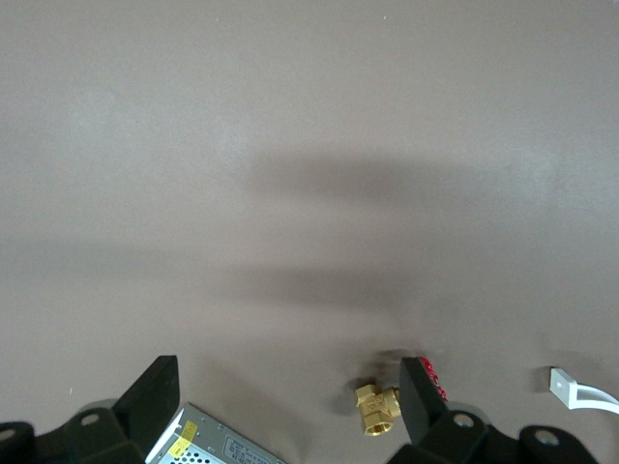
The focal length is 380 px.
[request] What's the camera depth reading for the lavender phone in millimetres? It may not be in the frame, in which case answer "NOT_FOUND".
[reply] NOT_FOUND
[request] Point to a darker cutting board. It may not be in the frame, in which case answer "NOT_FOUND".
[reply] NOT_FOUND
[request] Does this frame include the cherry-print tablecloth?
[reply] nope
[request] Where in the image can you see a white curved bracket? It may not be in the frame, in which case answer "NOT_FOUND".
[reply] <581, 392>
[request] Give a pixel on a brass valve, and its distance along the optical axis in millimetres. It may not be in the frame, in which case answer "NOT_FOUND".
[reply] <379, 407>, 312 mm
